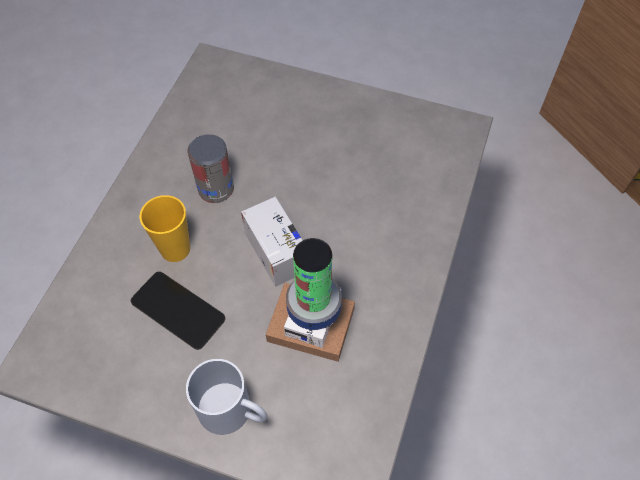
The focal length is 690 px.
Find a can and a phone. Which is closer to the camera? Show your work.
Can: at (313, 274), depth ≈ 91.6 cm
Phone: at (178, 310), depth ≈ 112.8 cm
Compare the depths: 91.6 < 112.8
Closer: can
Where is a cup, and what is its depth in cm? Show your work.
Position in the image: (164, 220)
Edges: (160, 196), (168, 260)
Size in pixels = √((168 − 160)² + (260 − 196)²) = 64 px
Physical size ≈ 11.2 cm
Distance = focal length × physical size ÷ size in pixels = 690 × 11.2 ÷ 64 = 120.7 cm
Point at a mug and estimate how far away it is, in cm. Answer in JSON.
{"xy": [219, 395], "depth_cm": 105.8}
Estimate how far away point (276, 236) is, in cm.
112.5
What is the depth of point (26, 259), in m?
1.893
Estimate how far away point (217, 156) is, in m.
1.148
